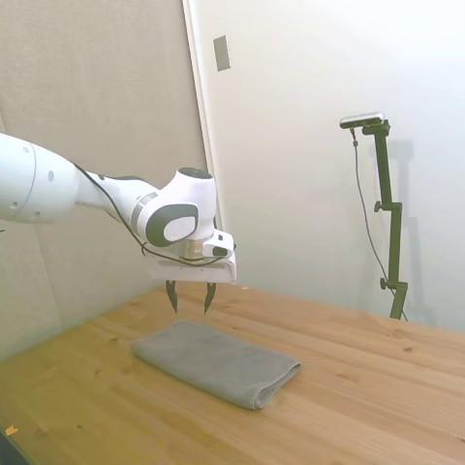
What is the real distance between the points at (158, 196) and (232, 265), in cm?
22.7
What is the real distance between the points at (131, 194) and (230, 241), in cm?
22.6
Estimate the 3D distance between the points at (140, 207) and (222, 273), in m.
0.244
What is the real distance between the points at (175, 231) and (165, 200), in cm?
5.8
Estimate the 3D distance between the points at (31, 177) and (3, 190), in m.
0.034
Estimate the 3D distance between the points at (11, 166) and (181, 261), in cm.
40.8
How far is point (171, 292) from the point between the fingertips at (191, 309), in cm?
7.2
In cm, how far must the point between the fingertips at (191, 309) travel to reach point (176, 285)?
8.4
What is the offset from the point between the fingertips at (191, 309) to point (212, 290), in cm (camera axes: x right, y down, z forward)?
5.3, -5.2, -4.2
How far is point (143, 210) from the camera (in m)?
0.658
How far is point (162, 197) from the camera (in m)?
0.672
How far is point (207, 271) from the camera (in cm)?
81.7
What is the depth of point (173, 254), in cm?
79.6
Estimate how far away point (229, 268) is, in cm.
81.2
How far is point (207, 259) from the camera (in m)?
0.791
